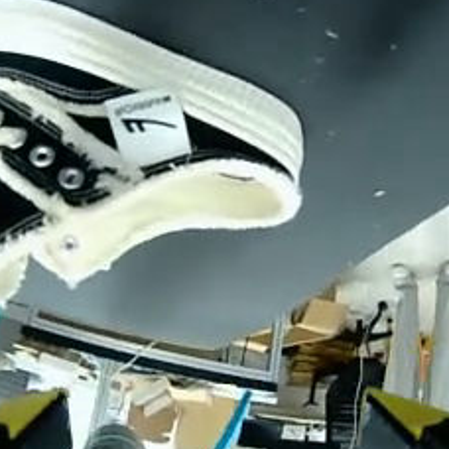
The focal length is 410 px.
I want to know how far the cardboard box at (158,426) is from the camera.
168.7 cm
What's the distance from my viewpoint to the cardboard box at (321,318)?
204.2 cm
